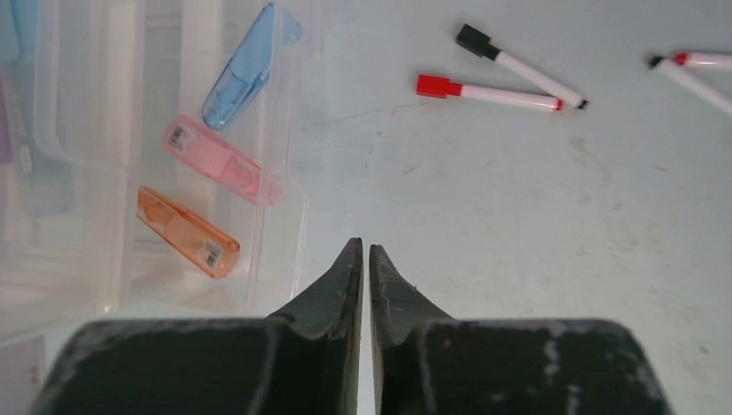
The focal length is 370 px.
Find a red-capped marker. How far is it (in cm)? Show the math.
Pixel: (435, 86)
Endpoints: (416, 83), (563, 108)
Span in the image = sqrt((563 - 416)^2 + (108 - 83)^2) = 149 px
Real span: about 10.6 cm
Depth = focal length * real span / span in the image = 370 * 10.6 / 149 = 26.3 cm
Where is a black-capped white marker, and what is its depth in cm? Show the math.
Pixel: (474, 41)
Endpoints: (460, 32), (585, 108)
Span in the image = sqrt((585 - 460)^2 + (108 - 32)^2) = 146 px
Real span: about 10.4 cm
Depth = focal length * real span / span in the image = 370 * 10.4 / 146 = 26.4 cm
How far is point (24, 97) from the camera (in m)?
0.158
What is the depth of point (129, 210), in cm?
18.6
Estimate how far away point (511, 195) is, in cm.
27.6
